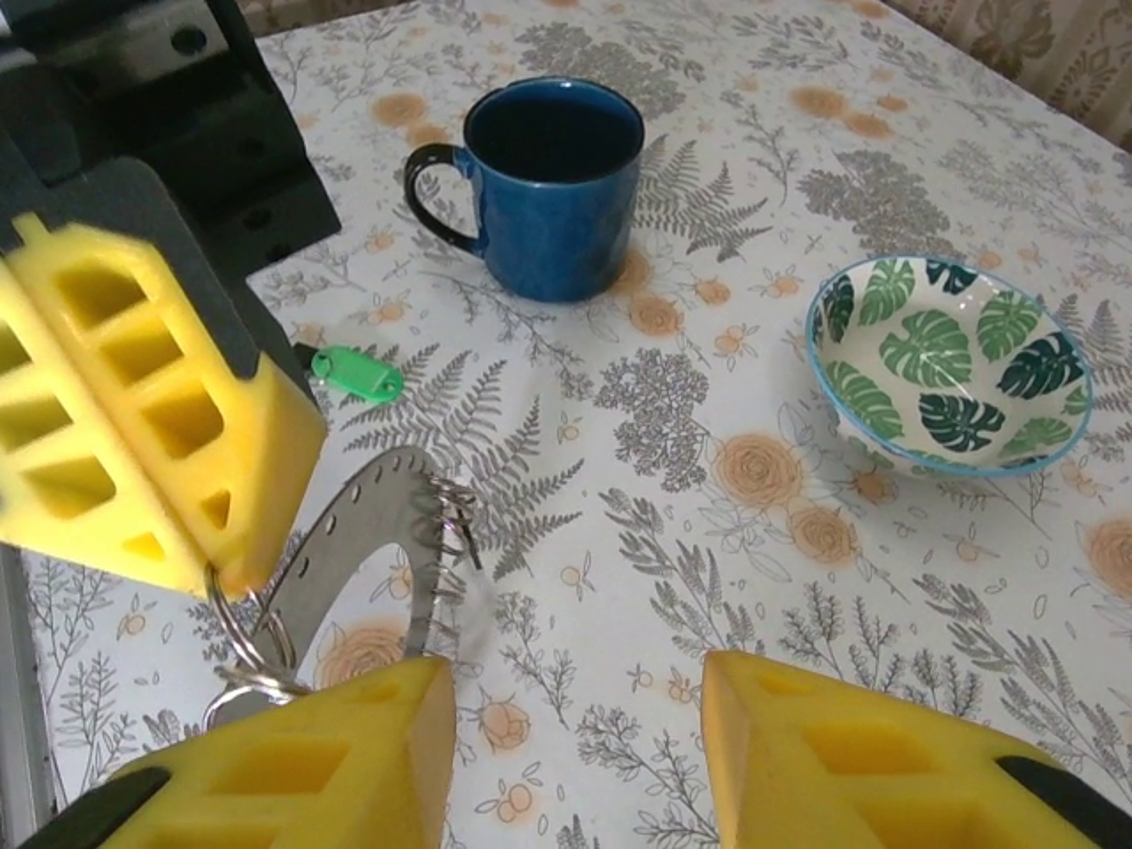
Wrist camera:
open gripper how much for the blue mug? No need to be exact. 0.11 meters
